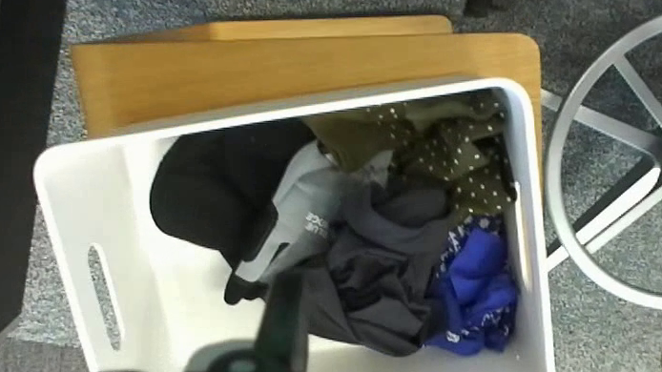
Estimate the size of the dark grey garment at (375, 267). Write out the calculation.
Real size ≈ 14.7 cm
Endpoints: (367, 346), (385, 189)
Size in pixels = √((385 - 367)² + (346 - 189)²) = 158 px
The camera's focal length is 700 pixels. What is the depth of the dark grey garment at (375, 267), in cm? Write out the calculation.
Distance = focal length × real size / size in pixels = 700 × 14.7 / 158 = 65.1 cm
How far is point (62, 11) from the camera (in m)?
1.32
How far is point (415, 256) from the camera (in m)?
0.61
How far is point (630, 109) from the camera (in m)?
1.24
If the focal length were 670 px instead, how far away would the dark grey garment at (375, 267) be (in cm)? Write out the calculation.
Distance = focal length × real size / size in pixels = 670 × 14.7 / 158 = 62.3 cm
